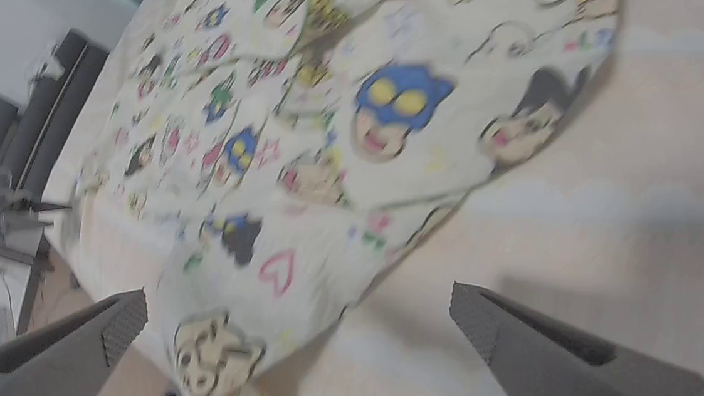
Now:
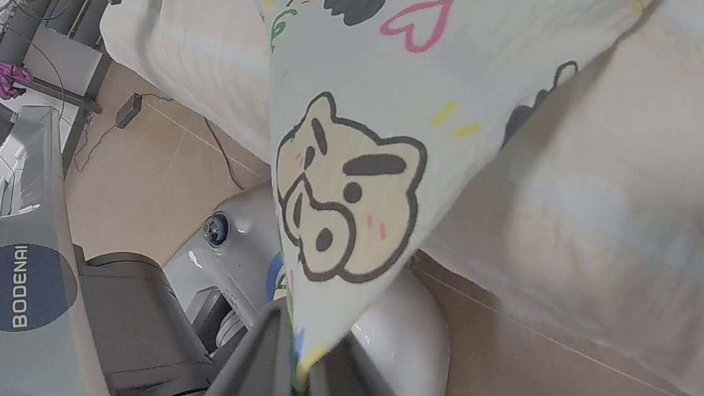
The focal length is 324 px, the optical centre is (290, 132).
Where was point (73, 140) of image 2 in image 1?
[29, 300]
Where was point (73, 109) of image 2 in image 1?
[25, 269]
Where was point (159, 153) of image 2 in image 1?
hidden
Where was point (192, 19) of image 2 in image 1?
[106, 255]
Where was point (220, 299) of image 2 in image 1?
out of view
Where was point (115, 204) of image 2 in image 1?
hidden
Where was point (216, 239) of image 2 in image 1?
out of view
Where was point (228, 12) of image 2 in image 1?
[129, 261]
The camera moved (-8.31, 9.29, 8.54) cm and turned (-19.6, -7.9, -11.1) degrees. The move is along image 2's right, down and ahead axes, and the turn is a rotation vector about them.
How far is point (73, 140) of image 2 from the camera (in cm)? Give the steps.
Same point in image 1: (29, 300)
Lens distortion: too large to triangulate
Estimated depth ≈ 204.4 cm
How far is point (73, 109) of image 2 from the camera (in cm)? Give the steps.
Same point in image 1: (25, 269)
Lens distortion: too large to triangulate
Estimated depth ≈ 199.8 cm
